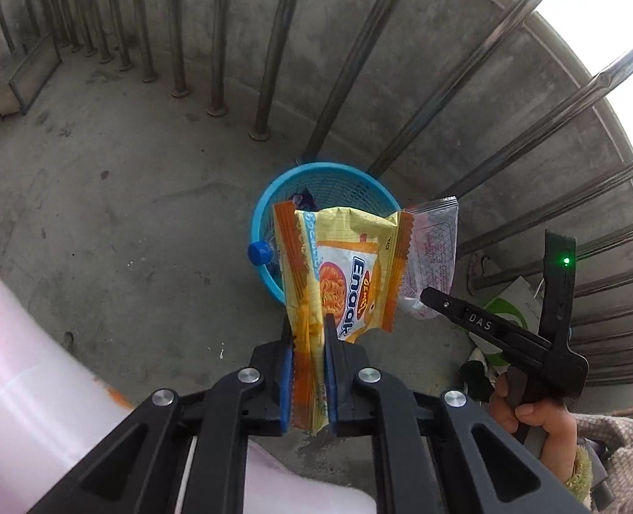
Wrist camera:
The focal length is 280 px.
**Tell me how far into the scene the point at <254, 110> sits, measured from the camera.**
approx. 0.681 meters

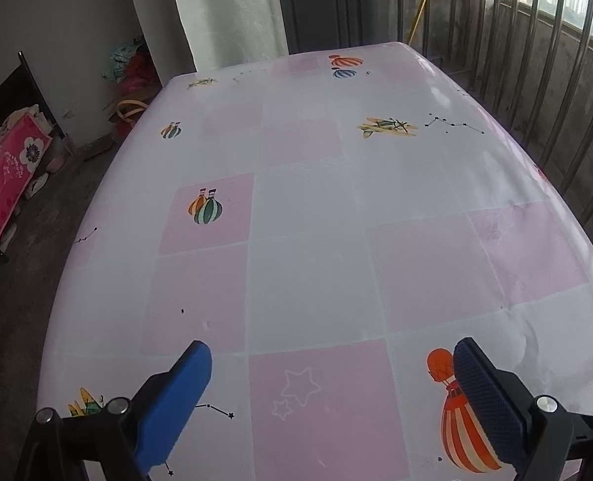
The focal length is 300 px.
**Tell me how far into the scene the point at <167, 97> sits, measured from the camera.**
approx. 0.540 meters

